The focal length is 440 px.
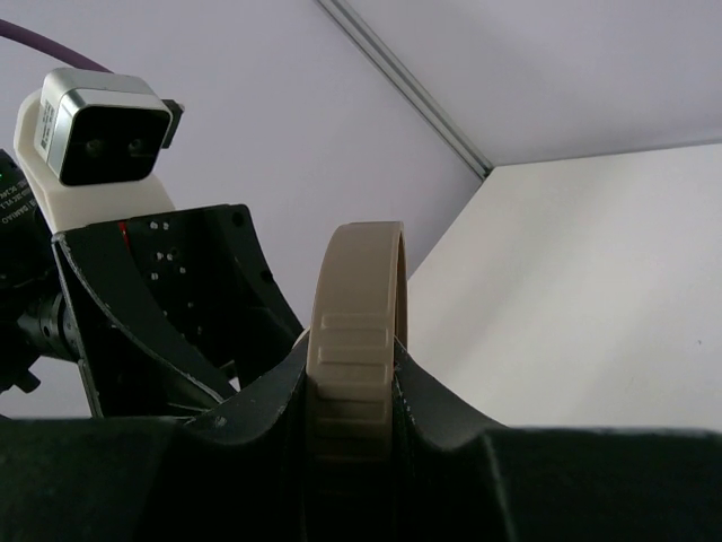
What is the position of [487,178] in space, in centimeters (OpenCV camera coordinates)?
(24.5, -18.5, 85.1)

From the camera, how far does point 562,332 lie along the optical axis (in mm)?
475

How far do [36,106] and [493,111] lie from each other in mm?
694

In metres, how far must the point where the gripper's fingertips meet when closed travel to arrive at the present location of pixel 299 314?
0.700

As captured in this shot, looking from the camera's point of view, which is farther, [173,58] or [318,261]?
[318,261]

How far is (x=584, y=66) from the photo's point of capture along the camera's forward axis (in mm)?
539

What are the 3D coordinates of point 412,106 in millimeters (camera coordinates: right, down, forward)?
(99, -322, 845)

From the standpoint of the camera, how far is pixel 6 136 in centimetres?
64.2

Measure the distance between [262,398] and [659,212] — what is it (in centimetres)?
53.2

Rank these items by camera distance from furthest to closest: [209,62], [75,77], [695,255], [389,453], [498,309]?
[209,62], [498,309], [695,255], [75,77], [389,453]

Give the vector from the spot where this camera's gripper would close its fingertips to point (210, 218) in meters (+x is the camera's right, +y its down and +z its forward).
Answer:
(-0.069, -0.047, 0.065)

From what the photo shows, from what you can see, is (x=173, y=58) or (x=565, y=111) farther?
(x=173, y=58)

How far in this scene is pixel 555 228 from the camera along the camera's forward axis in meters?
0.597

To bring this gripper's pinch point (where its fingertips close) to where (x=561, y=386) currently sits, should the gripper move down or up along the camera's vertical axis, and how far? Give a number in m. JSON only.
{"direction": "down", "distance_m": 0.090}

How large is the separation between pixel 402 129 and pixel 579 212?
391mm

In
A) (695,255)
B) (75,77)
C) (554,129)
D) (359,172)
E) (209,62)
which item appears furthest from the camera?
(359,172)

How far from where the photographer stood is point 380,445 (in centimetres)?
9.1

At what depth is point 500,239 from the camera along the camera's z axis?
680 millimetres

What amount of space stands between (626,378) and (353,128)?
0.613 metres

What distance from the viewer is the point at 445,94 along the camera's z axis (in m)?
0.796

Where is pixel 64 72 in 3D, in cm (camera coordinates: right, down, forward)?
(-11.3, -7.7, 16.7)

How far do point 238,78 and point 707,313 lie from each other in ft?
2.355

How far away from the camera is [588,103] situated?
0.585m

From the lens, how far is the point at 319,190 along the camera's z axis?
0.813 metres

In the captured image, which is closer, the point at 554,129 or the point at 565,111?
the point at 565,111

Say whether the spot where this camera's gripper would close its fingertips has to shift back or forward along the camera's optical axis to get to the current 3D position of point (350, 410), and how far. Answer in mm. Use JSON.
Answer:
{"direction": "back", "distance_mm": 55}

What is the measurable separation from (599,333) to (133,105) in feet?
1.445
